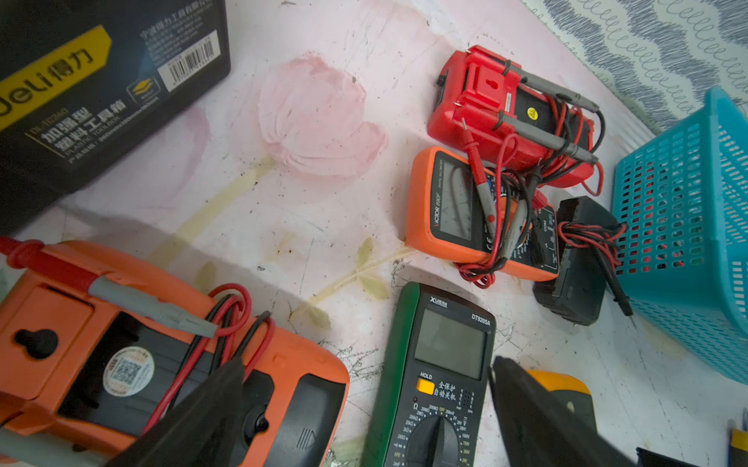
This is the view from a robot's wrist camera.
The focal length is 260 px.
Q1. Someone sharing the camera's viewpoint is told to glance toward the basket @ column 660, row 279. With 12 o'clock straight ahead, should they glance nearer 9 o'clock or 3 o'clock? Format: JSON
A1. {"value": "3 o'clock"}

Q2. Trimming the image from the top edge downward, which of the green meter or the orange multimeter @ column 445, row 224 stays visible longer? Format: JSON
A2. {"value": "the green meter"}

Q3. To spot the basket @ column 660, row 279 near the beginning of an edge-to-edge sweep of the photo, should the sweep begin at the right or left edge? Format: JSON
A3. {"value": "right"}

Q4. Discarding the one that sits higher in the picture, which of the orange multimeter or the green meter is kept? Format: JSON
A4. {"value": "the green meter"}

